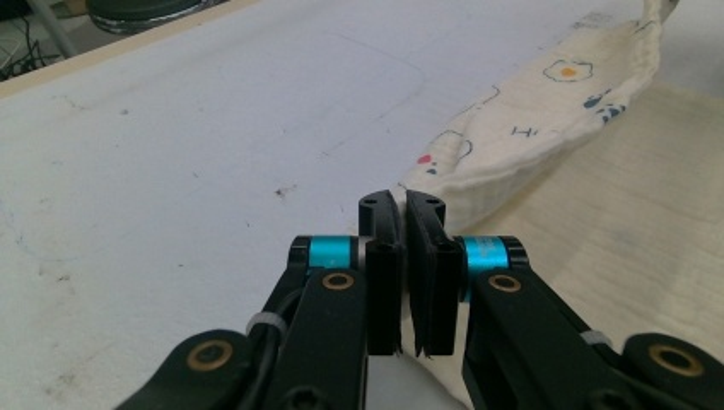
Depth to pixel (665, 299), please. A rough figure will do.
approximately 17 cm

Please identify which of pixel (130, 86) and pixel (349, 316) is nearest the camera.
pixel (349, 316)

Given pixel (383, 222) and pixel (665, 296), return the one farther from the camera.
pixel (665, 296)

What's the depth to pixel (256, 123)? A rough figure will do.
approximately 26 cm

